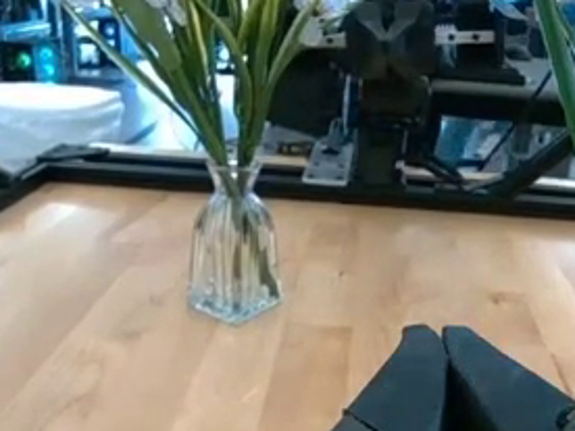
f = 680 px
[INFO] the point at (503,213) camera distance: 29.1 in.
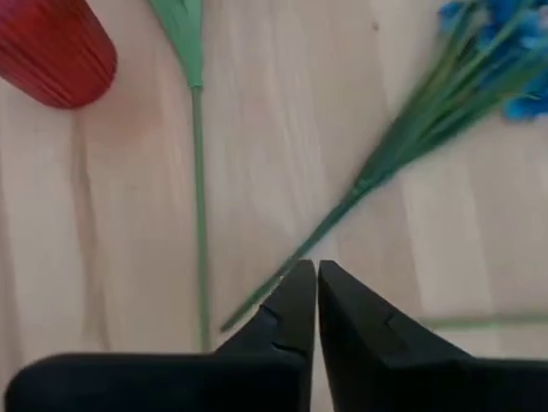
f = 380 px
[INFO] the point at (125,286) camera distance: 8.5 in.
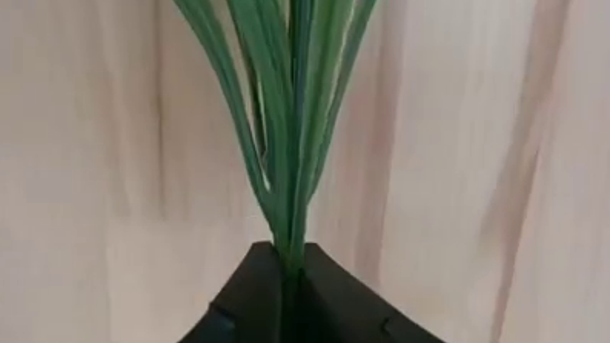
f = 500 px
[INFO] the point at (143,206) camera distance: 6.1 in.
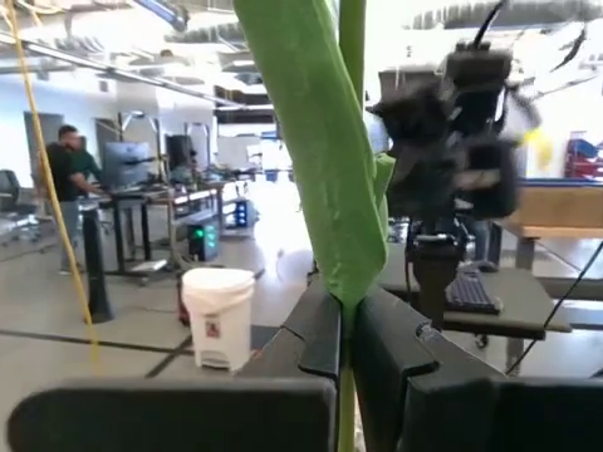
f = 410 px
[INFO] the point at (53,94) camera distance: 208.3 in.
